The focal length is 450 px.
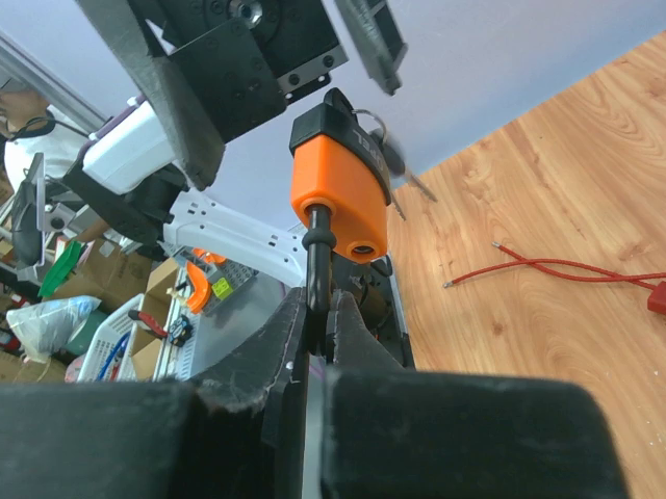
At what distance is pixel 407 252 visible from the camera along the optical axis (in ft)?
2.317

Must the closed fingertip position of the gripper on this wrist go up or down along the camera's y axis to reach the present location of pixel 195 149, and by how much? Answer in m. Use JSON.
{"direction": "up", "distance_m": 0.057}

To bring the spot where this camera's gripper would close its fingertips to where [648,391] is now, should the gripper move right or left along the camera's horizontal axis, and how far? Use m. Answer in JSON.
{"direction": "right", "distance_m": 0.300}

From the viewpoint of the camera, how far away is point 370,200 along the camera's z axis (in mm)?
153

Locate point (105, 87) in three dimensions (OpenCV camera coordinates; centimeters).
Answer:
(-36.1, -25.7, 70.3)

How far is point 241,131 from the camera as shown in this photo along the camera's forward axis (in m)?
0.235

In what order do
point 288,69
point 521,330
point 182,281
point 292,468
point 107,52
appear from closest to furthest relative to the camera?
point 292,468 → point 288,69 → point 521,330 → point 107,52 → point 182,281

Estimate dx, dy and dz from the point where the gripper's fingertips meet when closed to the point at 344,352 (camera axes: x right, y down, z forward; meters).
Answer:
(0.008, 0.004, -0.060)

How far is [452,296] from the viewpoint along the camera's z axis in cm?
60.6

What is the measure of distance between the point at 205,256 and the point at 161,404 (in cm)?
95.7

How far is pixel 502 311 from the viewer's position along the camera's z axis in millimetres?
550

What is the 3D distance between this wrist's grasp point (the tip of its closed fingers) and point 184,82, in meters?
0.126

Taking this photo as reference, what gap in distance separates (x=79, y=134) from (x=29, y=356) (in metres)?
2.621

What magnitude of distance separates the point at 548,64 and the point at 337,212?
28.99 inches

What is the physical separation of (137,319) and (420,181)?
0.673 meters

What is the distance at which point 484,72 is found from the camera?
72.8cm

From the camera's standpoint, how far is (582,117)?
0.645 meters

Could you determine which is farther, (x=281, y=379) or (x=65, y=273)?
(x=65, y=273)

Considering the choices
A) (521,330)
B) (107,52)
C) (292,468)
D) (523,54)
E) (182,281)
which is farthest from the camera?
(182,281)

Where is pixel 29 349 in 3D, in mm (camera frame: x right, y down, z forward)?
(-1841, 609, 2688)

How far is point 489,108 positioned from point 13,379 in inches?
142.73

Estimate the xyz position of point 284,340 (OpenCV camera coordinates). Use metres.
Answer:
(-0.011, 0.020, 0.098)

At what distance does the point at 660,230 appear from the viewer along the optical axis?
0.488 meters

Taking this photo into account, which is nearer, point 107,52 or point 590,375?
point 590,375

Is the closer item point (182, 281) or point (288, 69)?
point (288, 69)

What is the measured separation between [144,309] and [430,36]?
38.25 inches

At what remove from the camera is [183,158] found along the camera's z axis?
164 mm
